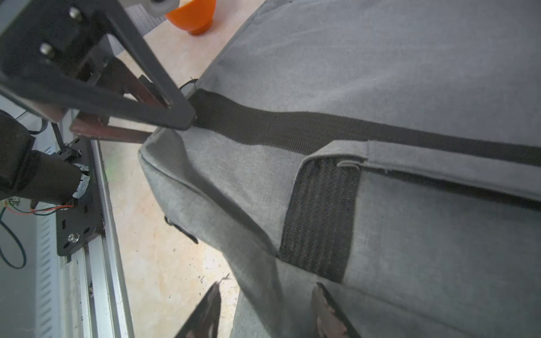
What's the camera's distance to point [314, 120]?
146 mm
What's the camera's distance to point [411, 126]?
124 mm
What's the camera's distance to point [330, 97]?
153 mm
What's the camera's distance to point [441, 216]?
104 mm
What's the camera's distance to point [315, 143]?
139 mm
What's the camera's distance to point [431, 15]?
159 mm
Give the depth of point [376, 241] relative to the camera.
109 mm
